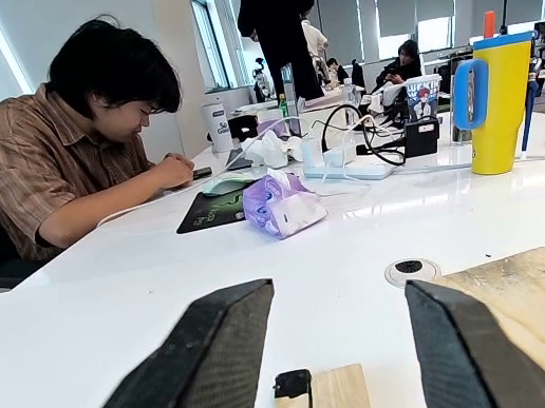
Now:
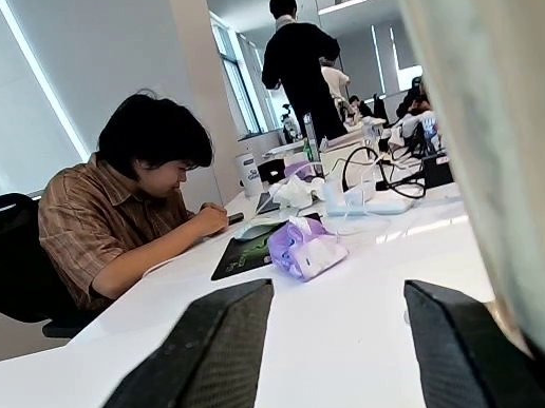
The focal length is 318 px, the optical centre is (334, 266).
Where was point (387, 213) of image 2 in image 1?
[366, 178]
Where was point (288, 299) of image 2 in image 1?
[265, 256]
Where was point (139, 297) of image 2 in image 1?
[95, 246]
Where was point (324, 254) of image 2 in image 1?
[303, 212]
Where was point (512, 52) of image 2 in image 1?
out of view
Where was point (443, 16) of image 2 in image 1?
out of view
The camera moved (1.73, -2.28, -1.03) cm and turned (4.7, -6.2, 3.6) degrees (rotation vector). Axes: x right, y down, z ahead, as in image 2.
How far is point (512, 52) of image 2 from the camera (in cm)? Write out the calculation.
Match in image 1: out of view, so can't triangulate
Estimated depth ≈ 4.4 cm
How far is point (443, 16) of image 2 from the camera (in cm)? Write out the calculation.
Match in image 1: out of view, so can't triangulate
Estimated depth ≈ 5.0 cm
